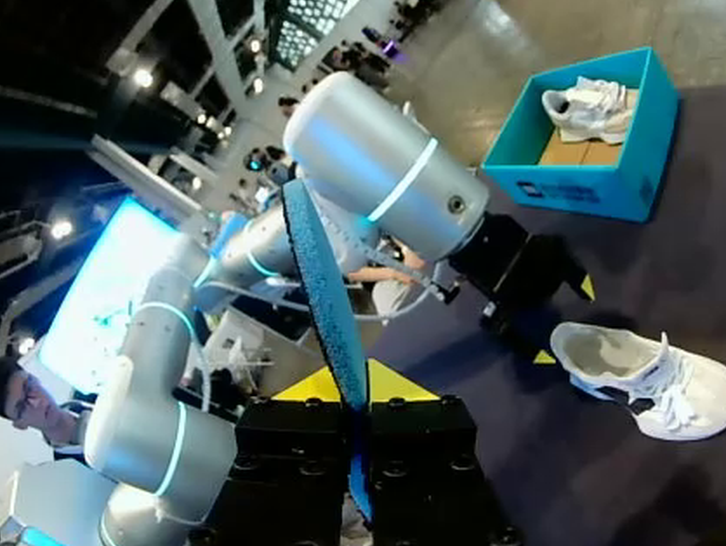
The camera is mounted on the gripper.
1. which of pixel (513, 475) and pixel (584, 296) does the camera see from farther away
pixel (513, 475)
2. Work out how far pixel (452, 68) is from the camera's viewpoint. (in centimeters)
418.1cm
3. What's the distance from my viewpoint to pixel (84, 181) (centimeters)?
515.3cm
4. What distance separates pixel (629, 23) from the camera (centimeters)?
161.3cm
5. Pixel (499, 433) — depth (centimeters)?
55.1cm
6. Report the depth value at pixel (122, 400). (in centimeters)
31.5cm
